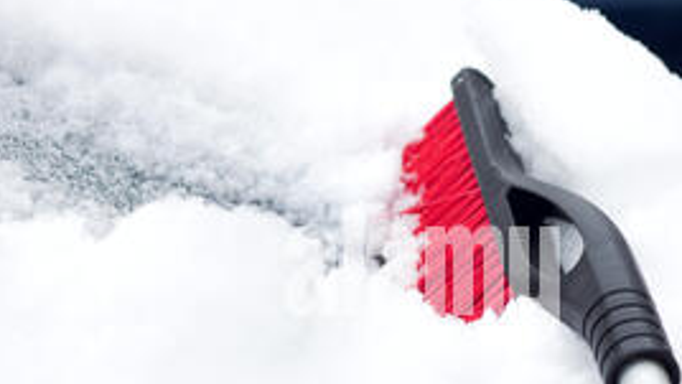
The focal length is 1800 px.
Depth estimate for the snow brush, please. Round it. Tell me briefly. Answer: The camera is separated from the snow brush by 0.77m.
